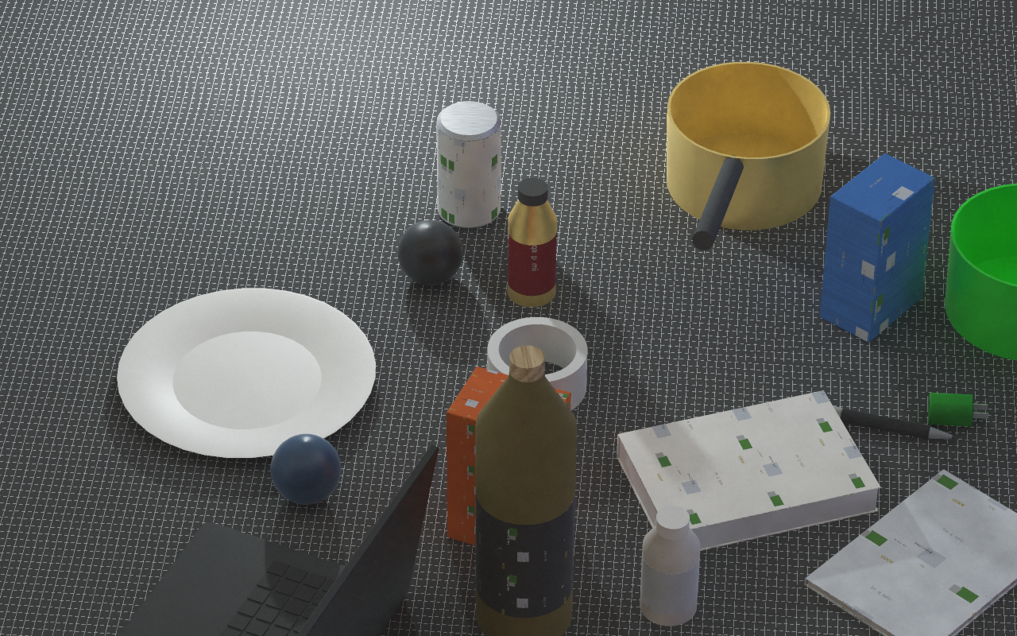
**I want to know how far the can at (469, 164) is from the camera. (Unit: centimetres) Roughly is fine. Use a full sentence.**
The estimated depth of the can at (469, 164) from the camera is 342 cm.

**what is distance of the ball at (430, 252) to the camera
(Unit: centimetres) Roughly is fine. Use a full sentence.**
In this image, the depth of the ball at (430, 252) is roughly 336 cm.

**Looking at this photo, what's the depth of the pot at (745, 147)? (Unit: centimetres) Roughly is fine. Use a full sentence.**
The camera's distance to the pot at (745, 147) comes out to 358 cm.

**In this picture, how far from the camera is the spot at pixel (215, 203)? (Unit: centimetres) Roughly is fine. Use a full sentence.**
The distance from the camera to the spot at pixel (215, 203) is 351 cm.

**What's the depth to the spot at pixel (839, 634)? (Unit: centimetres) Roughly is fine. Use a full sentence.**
From where the picture was taken, the spot at pixel (839, 634) is about 303 cm away.

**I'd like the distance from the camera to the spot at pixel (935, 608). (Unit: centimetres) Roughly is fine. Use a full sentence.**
From the look of it, the spot at pixel (935, 608) is 305 cm from the camera.

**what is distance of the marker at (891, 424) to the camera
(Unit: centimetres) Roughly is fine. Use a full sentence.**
The marker at (891, 424) has a depth from the camera of 323 cm.

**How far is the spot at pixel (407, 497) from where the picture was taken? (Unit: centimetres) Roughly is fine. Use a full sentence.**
In this image, the depth of the spot at pixel (407, 497) is roughly 290 cm.

